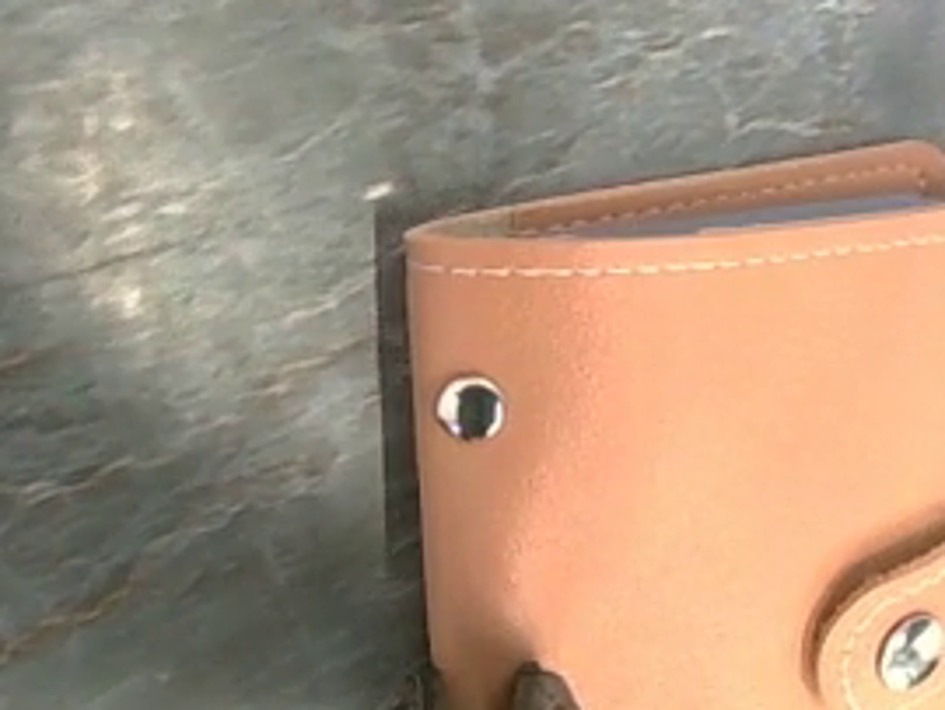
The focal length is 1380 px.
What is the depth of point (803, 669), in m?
0.157
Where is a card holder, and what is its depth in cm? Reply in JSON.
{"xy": [722, 428], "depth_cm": 13.9}
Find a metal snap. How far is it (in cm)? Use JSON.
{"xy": [915, 641], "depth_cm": 16.1}
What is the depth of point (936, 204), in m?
0.153
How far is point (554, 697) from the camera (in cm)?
13.8
